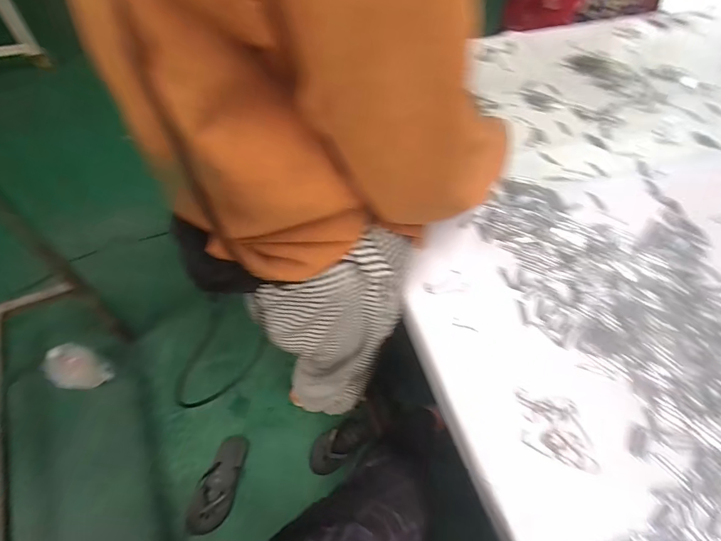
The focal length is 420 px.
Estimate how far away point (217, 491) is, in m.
1.097
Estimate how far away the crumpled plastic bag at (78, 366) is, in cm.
117.3
